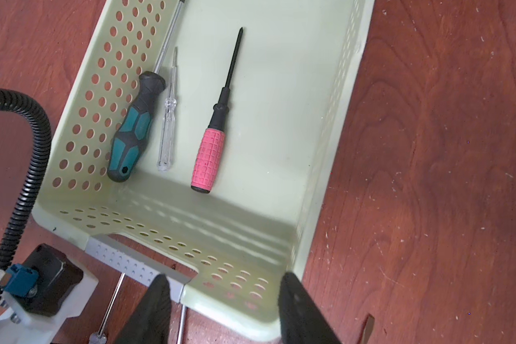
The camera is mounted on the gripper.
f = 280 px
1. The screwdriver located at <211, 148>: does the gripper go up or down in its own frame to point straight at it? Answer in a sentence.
For pointing at the screwdriver located at <211, 148>, the required vertical shift in the end effector's frame is down.
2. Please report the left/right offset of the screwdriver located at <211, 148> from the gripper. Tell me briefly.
About 1.9 cm to the left, I think.
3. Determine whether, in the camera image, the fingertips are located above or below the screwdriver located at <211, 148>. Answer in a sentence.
The fingertips appear below the screwdriver located at <211, 148> in the camera image.
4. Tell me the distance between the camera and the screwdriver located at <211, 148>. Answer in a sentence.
The camera is 25.4 cm from the screwdriver located at <211, 148>.
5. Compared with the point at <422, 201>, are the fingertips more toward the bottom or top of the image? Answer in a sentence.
The fingertips are nearer the bottom of the image than the point at <422, 201>.
